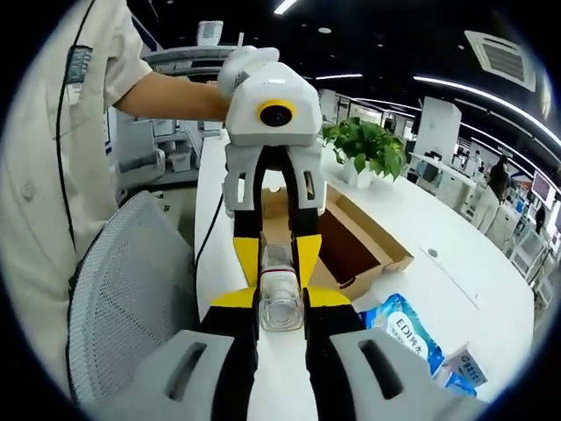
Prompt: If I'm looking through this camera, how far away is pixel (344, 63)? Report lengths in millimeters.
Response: Its depth is about 3655 mm.

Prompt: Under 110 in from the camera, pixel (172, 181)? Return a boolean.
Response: True

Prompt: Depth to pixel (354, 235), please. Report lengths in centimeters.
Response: It's roughly 30.5 cm from the lens.

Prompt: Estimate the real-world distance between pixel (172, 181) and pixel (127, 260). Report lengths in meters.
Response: Just about 2.315 m.

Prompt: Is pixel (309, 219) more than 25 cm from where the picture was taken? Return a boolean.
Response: False

